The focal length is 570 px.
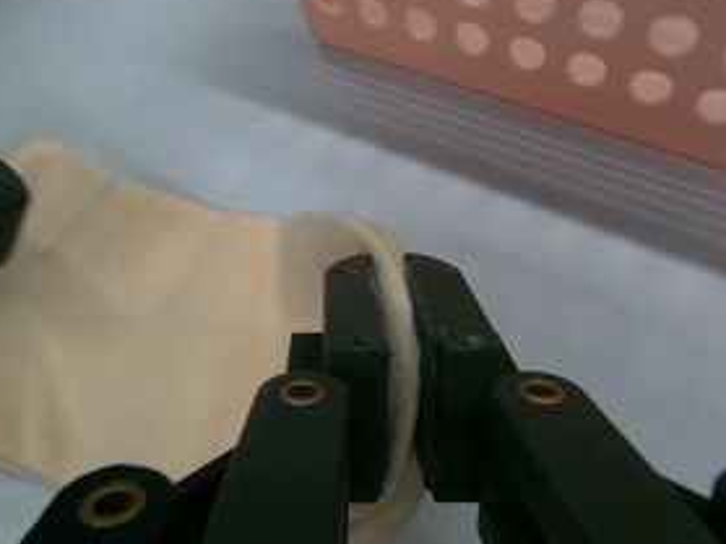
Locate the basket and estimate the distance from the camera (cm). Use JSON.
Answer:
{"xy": [599, 79], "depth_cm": 13.9}

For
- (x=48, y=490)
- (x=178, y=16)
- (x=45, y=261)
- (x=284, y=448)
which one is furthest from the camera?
(x=178, y=16)

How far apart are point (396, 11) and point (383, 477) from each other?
0.406 feet

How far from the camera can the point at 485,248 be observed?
0.484 feet

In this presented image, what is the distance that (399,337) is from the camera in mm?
85

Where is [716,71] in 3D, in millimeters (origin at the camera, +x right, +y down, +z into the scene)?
(75, -43, 122)

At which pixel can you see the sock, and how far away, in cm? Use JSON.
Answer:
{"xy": [131, 326], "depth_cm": 13.9}

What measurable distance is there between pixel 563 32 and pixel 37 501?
0.16 metres

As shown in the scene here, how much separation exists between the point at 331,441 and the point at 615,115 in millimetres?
124

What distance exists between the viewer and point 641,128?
0.481 feet

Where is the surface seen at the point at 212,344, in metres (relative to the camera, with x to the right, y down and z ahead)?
(-0.035, 0.017, 0.131)

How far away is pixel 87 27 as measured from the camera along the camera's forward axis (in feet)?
0.69

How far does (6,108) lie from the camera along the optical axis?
0.648ft

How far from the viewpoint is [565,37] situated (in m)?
0.13

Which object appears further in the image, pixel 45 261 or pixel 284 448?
pixel 45 261

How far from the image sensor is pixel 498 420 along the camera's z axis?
0.229 ft

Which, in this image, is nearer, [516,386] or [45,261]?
[516,386]

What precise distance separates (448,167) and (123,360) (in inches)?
3.90

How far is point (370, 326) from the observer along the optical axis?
81 millimetres
